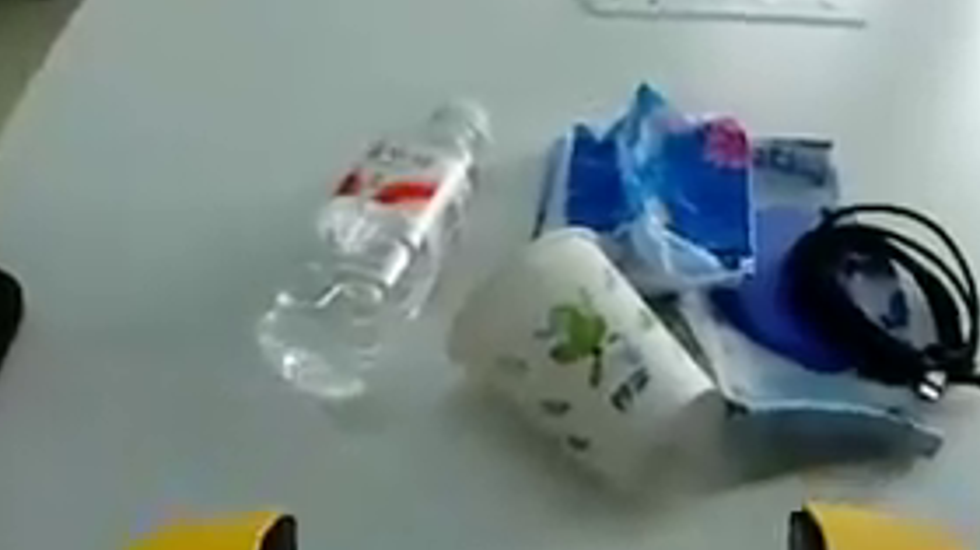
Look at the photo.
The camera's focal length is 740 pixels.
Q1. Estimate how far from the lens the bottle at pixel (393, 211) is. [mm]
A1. The depth of the bottle at pixel (393, 211) is 289 mm.

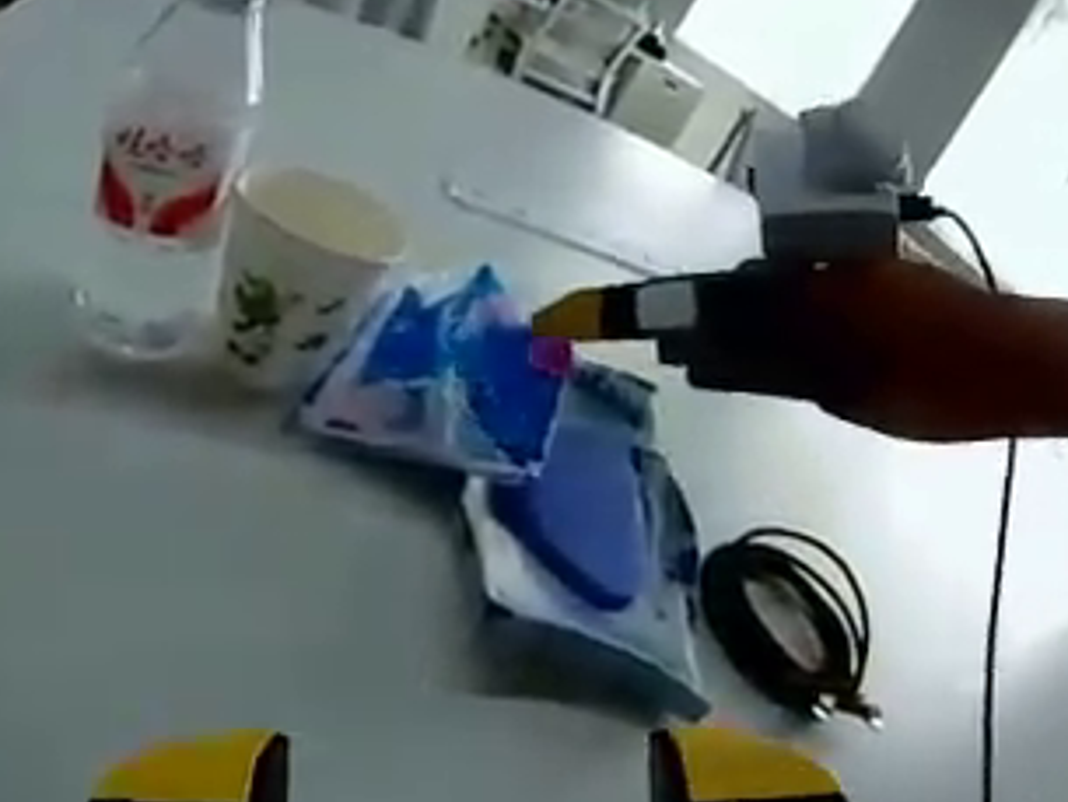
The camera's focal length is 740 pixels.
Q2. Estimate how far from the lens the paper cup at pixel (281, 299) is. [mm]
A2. The depth of the paper cup at pixel (281, 299) is 273 mm.

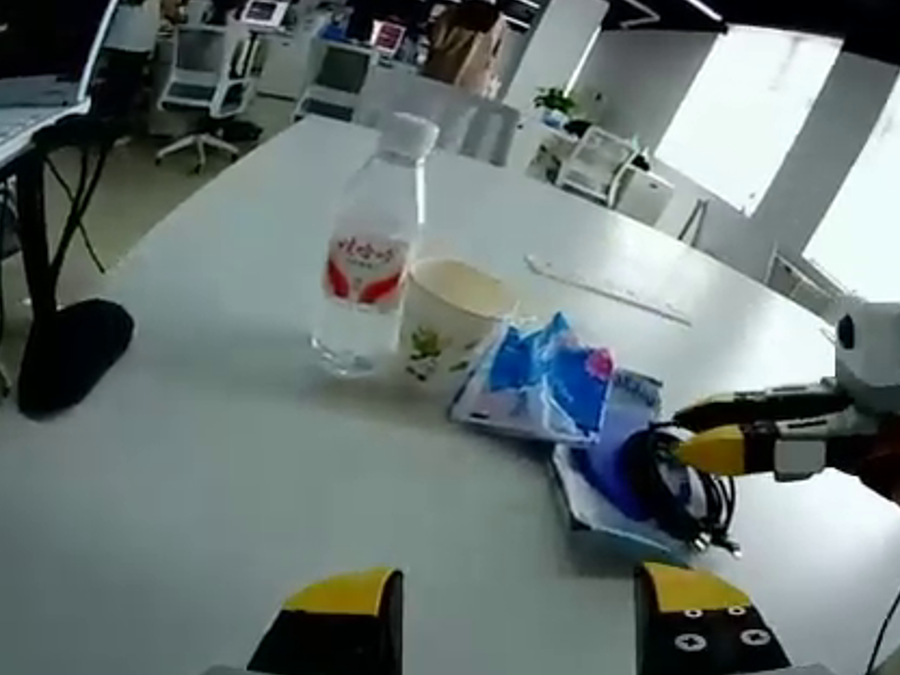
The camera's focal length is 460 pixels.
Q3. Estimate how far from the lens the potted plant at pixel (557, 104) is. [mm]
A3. The depth of the potted plant at pixel (557, 104) is 3252 mm.

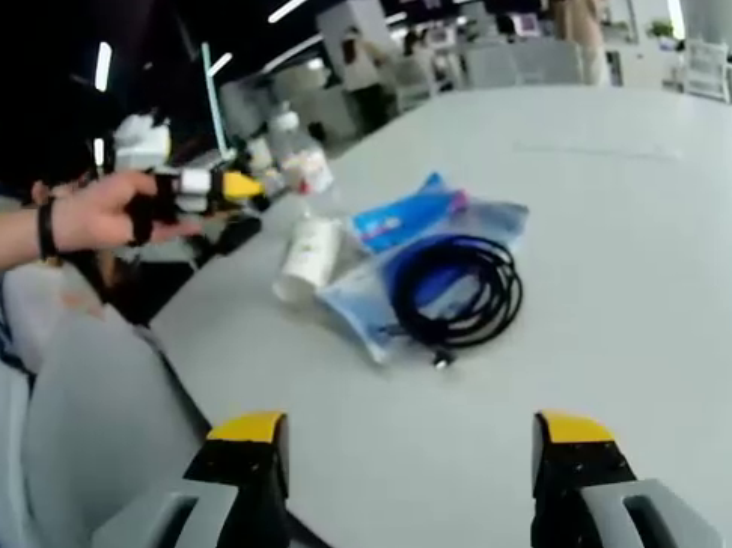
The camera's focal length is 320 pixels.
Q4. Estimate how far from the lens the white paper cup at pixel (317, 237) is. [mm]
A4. The depth of the white paper cup at pixel (317, 237) is 328 mm.

